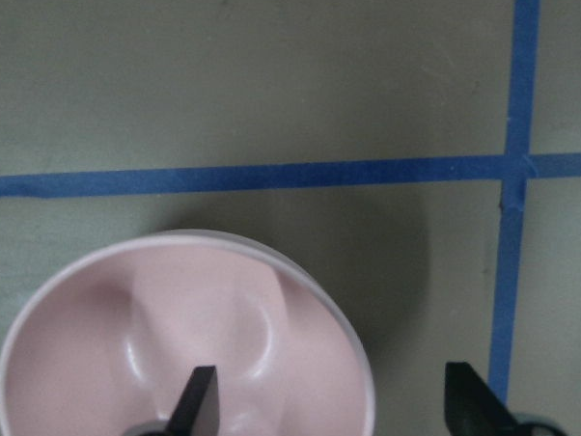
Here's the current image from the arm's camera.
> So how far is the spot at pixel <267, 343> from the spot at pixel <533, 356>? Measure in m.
My estimate is 0.12 metres.
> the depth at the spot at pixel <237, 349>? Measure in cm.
Around 20 centimetres.
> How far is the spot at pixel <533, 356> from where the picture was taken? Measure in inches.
The spot at pixel <533, 356> sits about 8 inches away.
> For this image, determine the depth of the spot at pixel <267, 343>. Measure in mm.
198 millimetres.
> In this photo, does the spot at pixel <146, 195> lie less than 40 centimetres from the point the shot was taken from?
Yes.
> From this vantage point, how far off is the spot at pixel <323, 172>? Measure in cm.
It's about 18 centimetres away.
